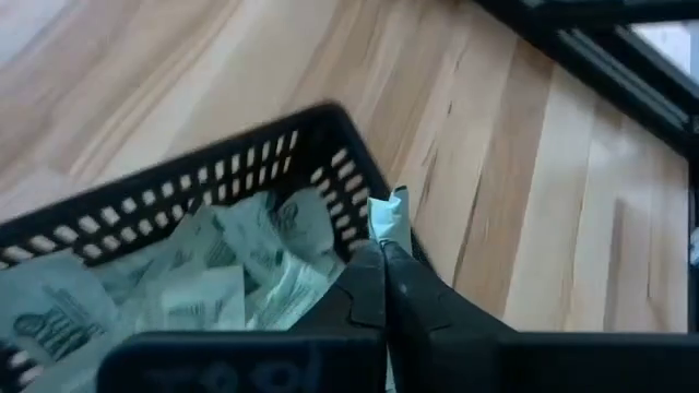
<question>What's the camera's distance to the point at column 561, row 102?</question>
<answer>30.2cm</answer>
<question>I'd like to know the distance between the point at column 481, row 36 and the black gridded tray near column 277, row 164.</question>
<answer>21.4cm</answer>
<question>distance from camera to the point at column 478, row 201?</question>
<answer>24.1cm</answer>
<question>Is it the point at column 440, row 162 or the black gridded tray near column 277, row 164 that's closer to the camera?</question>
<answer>The black gridded tray near column 277, row 164</answer>
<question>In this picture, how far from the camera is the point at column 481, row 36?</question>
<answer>28.2cm</answer>
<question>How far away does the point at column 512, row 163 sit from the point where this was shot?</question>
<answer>26.2cm</answer>
